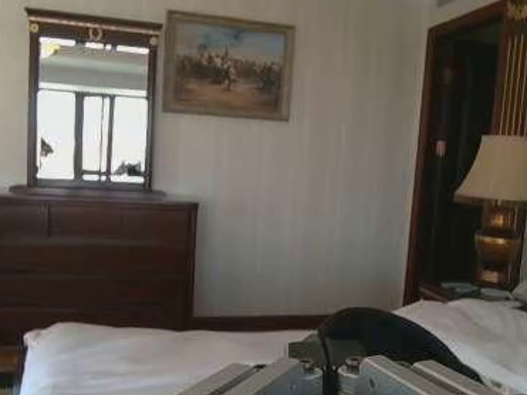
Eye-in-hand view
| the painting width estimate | 0.80 meters |
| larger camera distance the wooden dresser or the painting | the painting |
